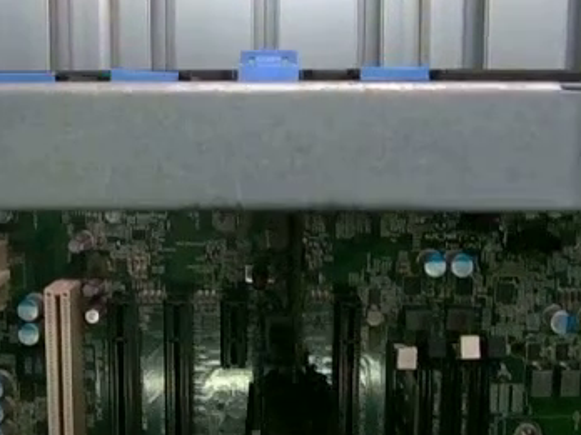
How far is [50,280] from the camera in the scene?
0.237 m

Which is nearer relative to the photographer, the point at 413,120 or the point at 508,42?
the point at 413,120

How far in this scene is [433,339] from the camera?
0.756 feet

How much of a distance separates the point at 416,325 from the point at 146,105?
0.175 m

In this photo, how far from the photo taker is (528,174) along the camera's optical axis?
3.41 inches

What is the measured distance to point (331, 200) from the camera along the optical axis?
0.086 m

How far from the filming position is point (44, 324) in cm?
23.5

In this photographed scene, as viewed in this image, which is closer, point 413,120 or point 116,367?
point 413,120

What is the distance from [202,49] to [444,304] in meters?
0.130

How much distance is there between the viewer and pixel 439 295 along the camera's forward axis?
24.2 cm

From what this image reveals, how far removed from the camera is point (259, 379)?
0.790 feet

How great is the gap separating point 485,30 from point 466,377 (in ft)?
0.424

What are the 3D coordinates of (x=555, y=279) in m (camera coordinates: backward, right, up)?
(-0.242, 0.095, -0.022)

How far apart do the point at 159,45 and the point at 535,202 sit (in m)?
0.190

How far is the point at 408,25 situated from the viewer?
0.817 ft

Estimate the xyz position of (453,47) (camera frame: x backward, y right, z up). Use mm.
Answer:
(-250, 62, 65)

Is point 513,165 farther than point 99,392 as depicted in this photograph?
No

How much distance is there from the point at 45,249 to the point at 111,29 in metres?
0.086

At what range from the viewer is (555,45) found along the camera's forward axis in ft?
0.825

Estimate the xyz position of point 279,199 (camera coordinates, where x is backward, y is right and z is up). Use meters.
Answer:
(-0.086, -0.001, 0.002)

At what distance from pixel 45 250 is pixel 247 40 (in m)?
0.108
